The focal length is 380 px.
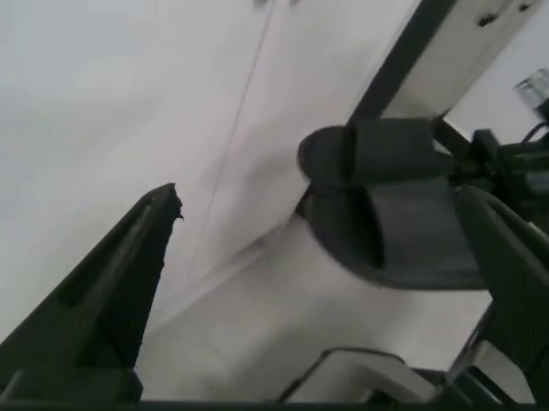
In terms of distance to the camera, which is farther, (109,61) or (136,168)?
(136,168)

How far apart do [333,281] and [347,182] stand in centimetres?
75.2

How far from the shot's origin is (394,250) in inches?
10.13

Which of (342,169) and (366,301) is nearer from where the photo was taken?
(342,169)

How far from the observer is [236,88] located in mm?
361

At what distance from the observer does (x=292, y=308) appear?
0.926m

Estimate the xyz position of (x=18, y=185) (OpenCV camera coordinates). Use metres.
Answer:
(-0.165, -0.013, 0.243)

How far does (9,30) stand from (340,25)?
0.354 meters

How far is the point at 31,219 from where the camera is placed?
0.876 feet

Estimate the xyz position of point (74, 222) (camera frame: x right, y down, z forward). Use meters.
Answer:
(-0.160, 0.013, 0.301)

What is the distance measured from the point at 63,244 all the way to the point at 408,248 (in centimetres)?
27.1

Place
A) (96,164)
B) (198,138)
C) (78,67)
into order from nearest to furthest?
1. (78,67)
2. (96,164)
3. (198,138)

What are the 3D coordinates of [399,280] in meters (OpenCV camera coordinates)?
(0.087, 0.052, 0.254)

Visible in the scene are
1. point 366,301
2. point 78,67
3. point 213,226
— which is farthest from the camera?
point 366,301

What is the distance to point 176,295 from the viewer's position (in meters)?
0.565

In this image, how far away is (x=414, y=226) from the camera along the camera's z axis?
26.4 cm

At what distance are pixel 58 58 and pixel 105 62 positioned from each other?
1.19 inches

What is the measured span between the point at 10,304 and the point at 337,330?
76.7 cm

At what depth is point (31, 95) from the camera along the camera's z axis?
0.217 metres

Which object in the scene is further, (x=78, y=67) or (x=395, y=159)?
(x=395, y=159)

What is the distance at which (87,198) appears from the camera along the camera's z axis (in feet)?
0.975

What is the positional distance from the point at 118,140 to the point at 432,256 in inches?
9.76

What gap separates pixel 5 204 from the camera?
244 mm
